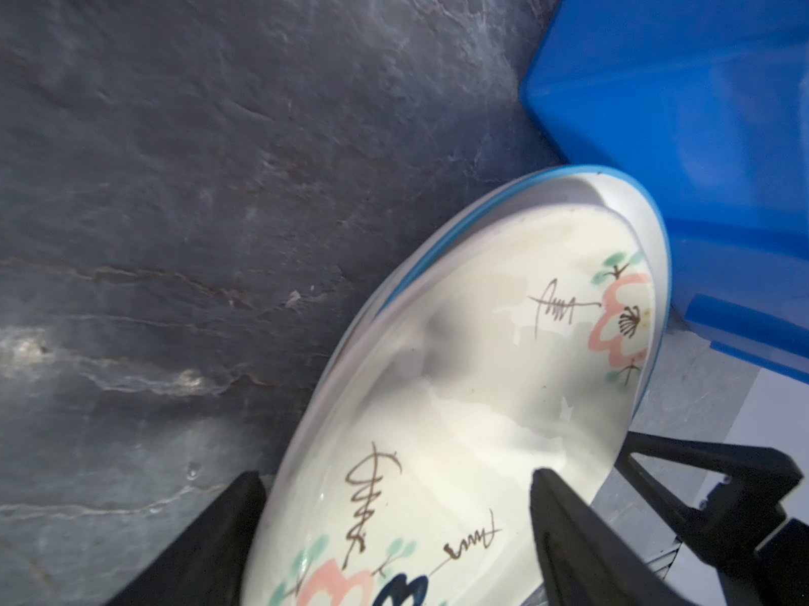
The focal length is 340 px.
Is the blue plastic bin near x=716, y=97 left or right of the gripper, and by how much (cm)? A rough figure will do.
Answer:
To be in line with the blue plastic bin, the fingertips should slide 9 cm right.
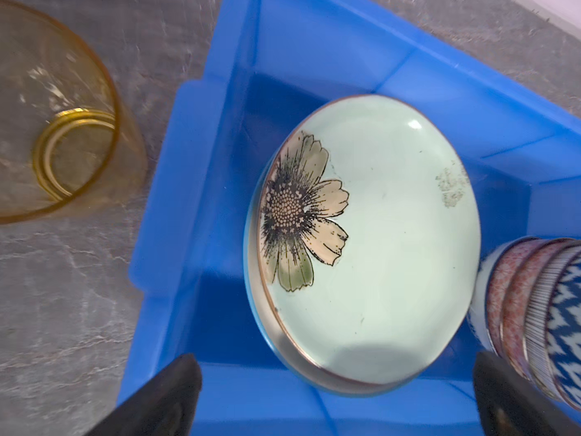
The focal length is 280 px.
Is the cream plate near x=365, y=215 left or right of the gripper, and by how much (cm)? A rough figure will do.
Answer:
To be in line with the cream plate near x=365, y=215, the fingertips should slide 3 cm right.
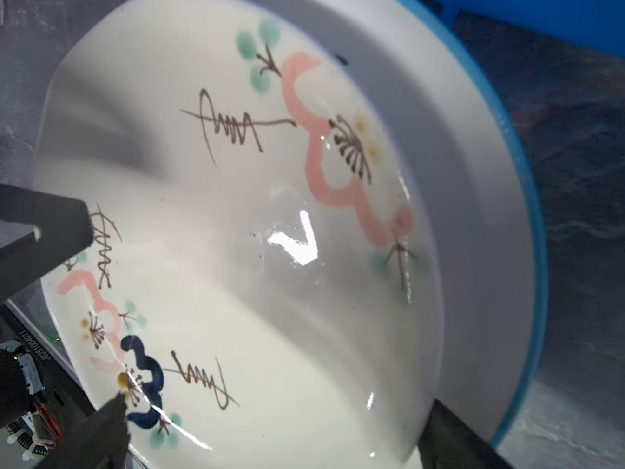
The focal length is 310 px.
Is the white blue-rimmed plate near x=411, y=64 left or right of the gripper, and by how much (cm)? A rough figure will do.
Answer:
To be in line with the white blue-rimmed plate near x=411, y=64, the fingertips should slide 4 cm right.
